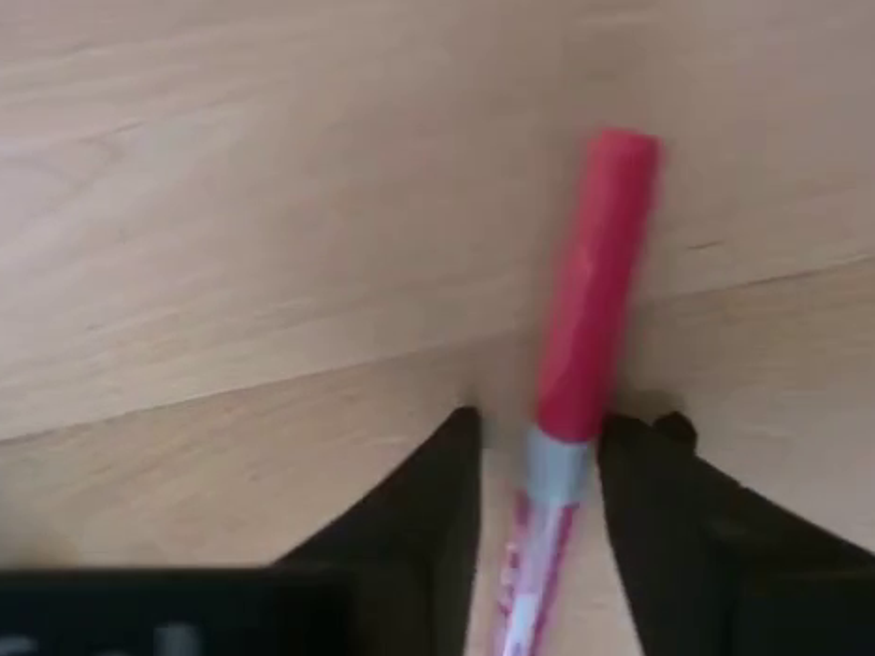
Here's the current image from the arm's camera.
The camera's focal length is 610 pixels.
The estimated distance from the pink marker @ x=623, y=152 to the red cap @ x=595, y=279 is 1.7cm.
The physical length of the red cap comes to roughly 4.3cm.
